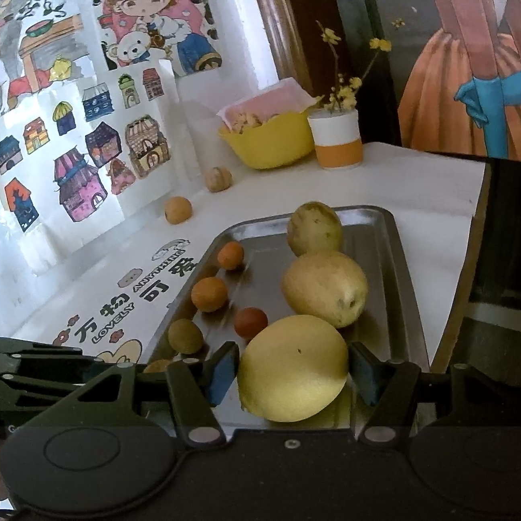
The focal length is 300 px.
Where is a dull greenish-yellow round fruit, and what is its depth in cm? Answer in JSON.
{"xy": [292, 370], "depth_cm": 11.3}
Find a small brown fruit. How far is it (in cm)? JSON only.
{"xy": [179, 210], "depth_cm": 44.1}
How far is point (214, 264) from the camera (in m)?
0.314
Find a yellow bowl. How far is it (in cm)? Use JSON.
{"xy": [283, 140], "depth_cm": 47.4}
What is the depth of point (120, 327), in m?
0.277
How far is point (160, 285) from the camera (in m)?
0.322
